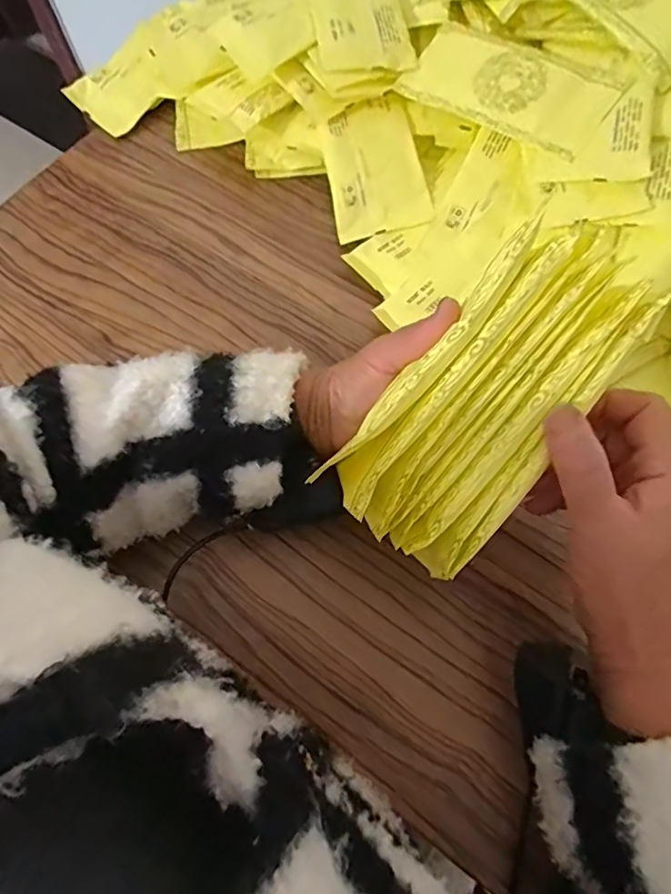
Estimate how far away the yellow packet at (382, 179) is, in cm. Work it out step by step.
Edges: (353, 106), (387, 231)
Physical size ≈ 11.7 cm
Size in pixels = √((387 - 353)² + (231 - 106)²) = 130 px
Focal length ≈ 540 px
Distance from the camera = focal length × physical size / size in pixels = 540 × 11.7 / 130 = 48.6 cm
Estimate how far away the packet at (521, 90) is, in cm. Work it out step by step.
Edges: (420, 55), (600, 122)
Physical size ≈ 16.2 cm
Size in pixels = √((600 - 420)² + (122 - 55)²) = 192 px
Distance from the camera = focal length × physical size / size in pixels = 540 × 16.2 / 192 = 45.6 cm
